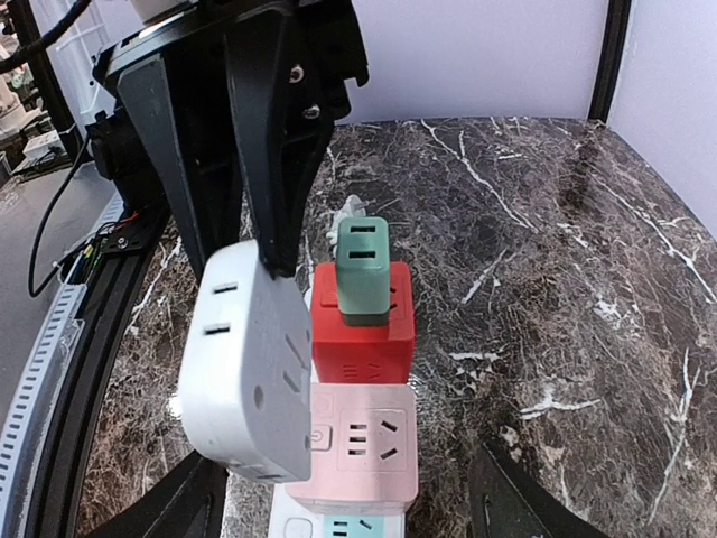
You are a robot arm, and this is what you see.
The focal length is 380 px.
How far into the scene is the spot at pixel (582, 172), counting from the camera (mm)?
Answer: 448
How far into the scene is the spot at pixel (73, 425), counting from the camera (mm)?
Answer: 260
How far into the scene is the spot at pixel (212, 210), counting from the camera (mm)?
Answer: 121
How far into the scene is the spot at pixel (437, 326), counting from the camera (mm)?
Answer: 308
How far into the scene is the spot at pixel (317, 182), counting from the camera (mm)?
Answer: 468
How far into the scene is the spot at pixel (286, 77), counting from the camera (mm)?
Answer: 100
